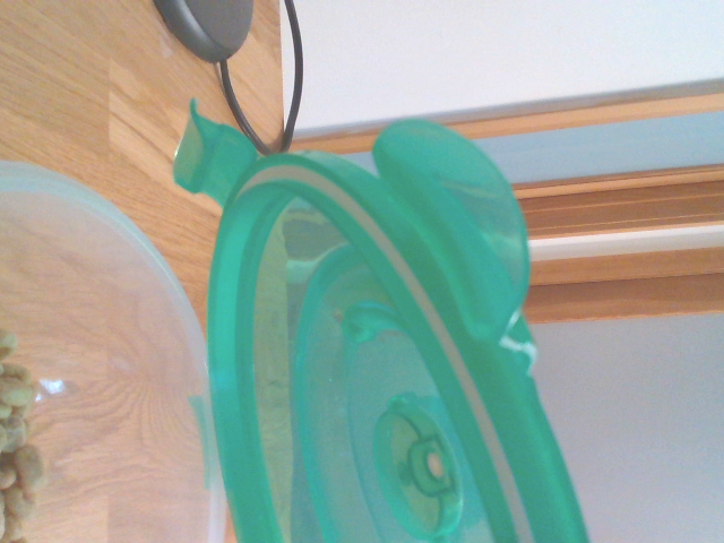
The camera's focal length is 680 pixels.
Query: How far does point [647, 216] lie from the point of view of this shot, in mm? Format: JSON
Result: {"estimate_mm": 2236}
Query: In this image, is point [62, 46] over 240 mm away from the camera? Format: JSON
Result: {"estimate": true}
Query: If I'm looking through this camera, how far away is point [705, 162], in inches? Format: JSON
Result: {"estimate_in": 79.8}
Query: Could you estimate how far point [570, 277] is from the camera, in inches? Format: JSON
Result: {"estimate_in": 109.2}
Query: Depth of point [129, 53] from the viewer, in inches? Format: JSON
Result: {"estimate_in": 14.4}
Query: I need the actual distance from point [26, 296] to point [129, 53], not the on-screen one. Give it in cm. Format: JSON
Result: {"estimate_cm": 15.5}
